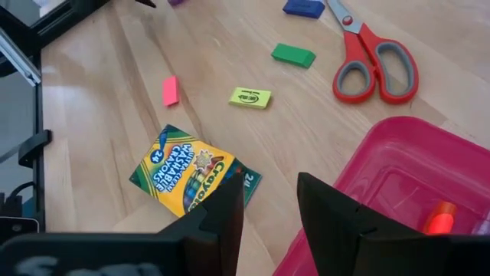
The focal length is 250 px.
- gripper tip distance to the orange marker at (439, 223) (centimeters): 12.9
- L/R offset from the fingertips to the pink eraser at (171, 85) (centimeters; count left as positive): 11.0
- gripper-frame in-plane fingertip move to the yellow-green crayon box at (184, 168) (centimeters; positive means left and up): [7.1, -5.5]
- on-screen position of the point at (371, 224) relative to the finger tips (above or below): below
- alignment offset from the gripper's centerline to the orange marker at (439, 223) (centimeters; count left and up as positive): [-11.4, -5.1]
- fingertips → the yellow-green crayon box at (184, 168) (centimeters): 15.0
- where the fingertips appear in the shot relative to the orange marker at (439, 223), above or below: above
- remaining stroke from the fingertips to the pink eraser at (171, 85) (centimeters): 23.4
